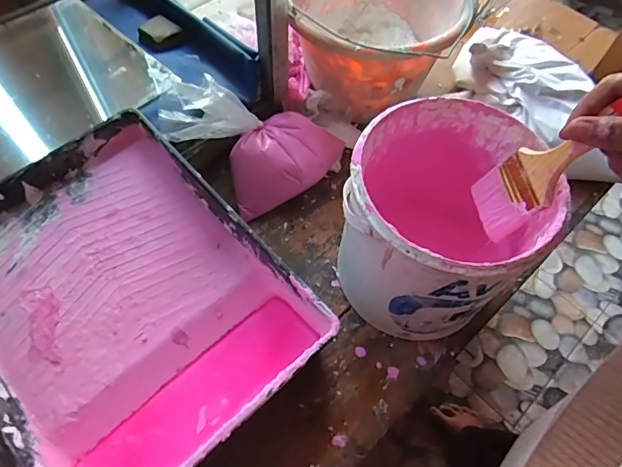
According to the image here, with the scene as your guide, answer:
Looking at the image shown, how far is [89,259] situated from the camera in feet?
1.60

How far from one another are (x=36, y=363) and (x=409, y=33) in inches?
24.38

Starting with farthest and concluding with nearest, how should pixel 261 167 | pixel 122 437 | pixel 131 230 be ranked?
pixel 261 167 → pixel 131 230 → pixel 122 437

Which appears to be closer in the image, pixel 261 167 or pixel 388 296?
pixel 388 296

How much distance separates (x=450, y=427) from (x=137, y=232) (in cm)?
89.0

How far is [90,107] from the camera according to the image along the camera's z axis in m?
0.94

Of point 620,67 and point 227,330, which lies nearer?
point 227,330

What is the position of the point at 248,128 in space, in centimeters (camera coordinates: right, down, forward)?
(-7.7, -13.0, 57.0)

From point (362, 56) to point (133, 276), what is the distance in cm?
34.4

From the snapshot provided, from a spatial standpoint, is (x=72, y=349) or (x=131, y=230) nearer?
(x=72, y=349)

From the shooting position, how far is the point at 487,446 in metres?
1.03

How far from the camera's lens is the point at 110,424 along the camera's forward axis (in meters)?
0.44

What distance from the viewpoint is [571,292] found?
1.28 m

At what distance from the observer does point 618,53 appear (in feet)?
2.21

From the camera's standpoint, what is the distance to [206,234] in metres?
0.51

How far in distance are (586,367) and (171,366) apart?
1113 mm

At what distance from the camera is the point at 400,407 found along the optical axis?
0.48 meters

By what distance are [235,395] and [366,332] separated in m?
0.16

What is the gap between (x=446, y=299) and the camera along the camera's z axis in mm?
407

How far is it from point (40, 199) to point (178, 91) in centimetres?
19.3

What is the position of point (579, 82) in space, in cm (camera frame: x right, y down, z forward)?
(36.1, -20.3, 61.9)

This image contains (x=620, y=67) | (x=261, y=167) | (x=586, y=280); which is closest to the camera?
(x=261, y=167)

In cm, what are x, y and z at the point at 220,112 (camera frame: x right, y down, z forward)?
(-10.6, -14.2, 54.0)
